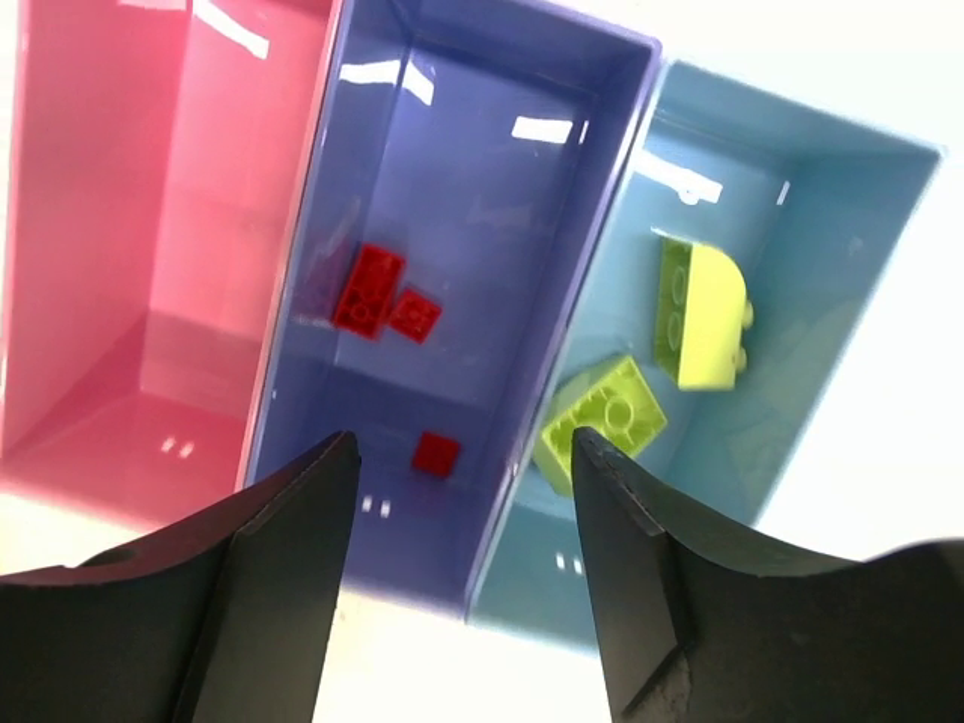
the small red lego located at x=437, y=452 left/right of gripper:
left
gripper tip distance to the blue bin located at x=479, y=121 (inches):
5
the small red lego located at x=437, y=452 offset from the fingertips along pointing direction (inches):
2
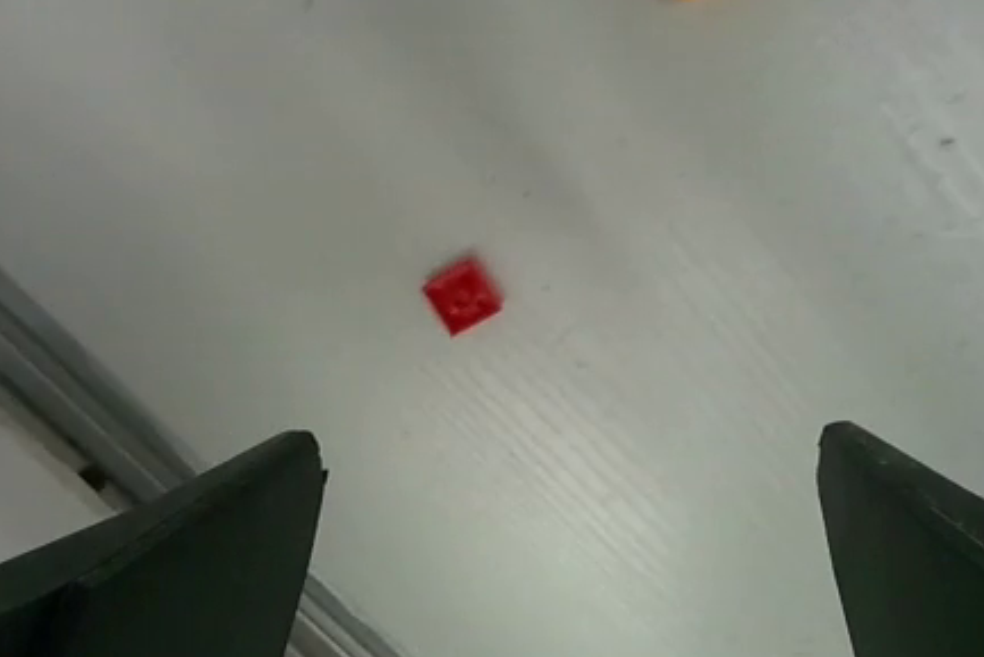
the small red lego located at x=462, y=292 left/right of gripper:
left
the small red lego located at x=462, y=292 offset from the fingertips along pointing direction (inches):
3
